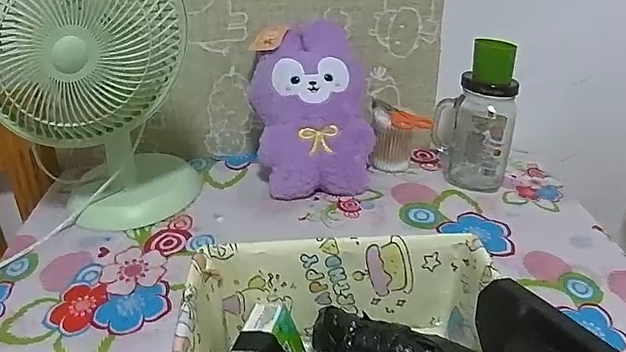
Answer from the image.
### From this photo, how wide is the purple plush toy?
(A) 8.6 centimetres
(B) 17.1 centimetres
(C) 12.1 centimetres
C

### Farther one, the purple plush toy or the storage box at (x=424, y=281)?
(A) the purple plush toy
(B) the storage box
A

